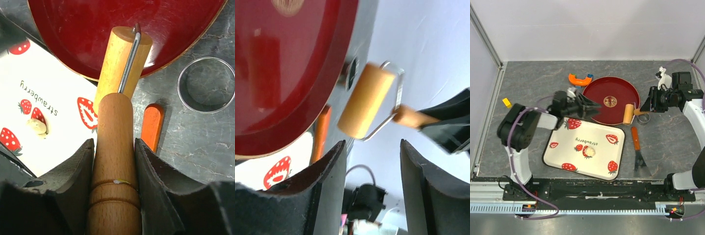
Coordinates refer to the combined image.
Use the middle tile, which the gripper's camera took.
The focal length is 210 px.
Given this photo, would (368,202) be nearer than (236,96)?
No

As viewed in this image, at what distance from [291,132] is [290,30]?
98 mm

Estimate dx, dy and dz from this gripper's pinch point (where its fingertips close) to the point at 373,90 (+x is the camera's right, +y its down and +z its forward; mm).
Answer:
(11, -51, 106)

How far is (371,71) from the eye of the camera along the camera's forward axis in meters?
0.25

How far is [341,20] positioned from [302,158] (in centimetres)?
20.5

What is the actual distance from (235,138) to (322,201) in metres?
0.11

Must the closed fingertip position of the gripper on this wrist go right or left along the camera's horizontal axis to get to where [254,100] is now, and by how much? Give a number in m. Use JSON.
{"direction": "left", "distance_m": 0.091}

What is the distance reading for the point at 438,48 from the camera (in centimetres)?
62.3

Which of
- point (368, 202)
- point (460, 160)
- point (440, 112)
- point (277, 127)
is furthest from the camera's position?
point (460, 160)

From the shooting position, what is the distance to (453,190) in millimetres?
62

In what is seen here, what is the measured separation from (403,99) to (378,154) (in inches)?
10.00

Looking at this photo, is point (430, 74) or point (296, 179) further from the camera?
point (430, 74)

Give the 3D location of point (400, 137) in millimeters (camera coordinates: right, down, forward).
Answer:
(182, 75, 790)

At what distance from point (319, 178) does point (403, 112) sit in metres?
0.22

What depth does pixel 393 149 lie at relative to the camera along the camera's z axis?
82.0 centimetres

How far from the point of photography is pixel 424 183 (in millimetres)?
75

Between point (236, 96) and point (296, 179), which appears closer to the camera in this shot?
point (296, 179)

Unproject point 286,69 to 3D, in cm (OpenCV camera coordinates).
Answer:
(-6.1, -4.5, 20.7)

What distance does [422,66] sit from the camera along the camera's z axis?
658 mm

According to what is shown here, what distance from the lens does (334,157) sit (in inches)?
4.35

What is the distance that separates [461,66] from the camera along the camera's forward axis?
62.4 centimetres

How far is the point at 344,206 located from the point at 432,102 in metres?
0.43

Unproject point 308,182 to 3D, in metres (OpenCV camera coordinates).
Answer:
(-0.016, 0.024, 0.080)

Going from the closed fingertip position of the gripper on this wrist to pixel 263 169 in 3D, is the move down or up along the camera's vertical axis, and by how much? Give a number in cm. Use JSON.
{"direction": "down", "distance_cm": 3.3}

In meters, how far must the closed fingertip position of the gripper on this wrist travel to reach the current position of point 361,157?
0.74

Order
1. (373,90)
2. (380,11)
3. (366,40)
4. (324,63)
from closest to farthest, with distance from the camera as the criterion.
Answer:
(373,90) < (324,63) < (366,40) < (380,11)

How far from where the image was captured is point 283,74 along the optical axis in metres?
0.20
